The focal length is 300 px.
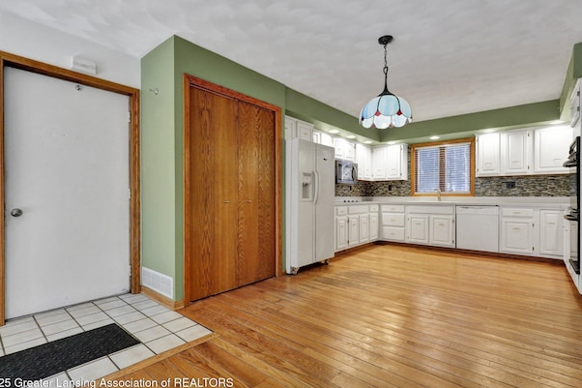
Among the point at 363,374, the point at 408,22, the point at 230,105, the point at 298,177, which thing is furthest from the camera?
the point at 298,177

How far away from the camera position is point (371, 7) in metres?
2.38

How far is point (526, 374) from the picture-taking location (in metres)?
1.69

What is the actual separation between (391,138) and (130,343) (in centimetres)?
572

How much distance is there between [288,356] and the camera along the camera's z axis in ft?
6.25

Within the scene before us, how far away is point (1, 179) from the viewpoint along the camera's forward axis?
2.38m

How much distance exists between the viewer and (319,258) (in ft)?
13.8

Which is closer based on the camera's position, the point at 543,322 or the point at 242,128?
the point at 543,322

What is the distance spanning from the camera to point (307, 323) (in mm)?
2392

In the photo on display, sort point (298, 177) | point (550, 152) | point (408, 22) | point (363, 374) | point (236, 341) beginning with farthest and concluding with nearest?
point (550, 152) > point (298, 177) > point (408, 22) > point (236, 341) > point (363, 374)

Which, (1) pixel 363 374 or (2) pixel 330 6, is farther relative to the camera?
(2) pixel 330 6

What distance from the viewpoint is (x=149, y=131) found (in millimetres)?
3064

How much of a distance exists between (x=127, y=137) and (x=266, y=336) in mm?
2457

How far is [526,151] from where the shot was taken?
4.95 m

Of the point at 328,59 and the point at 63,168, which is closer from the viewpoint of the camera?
the point at 63,168

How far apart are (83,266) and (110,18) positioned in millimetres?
2248

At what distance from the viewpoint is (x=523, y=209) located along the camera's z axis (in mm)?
4754

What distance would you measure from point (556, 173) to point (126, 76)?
6254 mm

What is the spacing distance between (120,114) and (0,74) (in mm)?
913

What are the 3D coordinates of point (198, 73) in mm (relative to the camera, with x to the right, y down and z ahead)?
(-917, -1201, 2968)

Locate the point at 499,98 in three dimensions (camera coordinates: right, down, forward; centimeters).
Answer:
(313, -144, 445)

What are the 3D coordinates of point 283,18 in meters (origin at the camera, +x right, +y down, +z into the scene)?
(-0.06, -1.49, 2.54)

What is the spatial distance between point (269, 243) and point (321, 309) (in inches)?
49.6
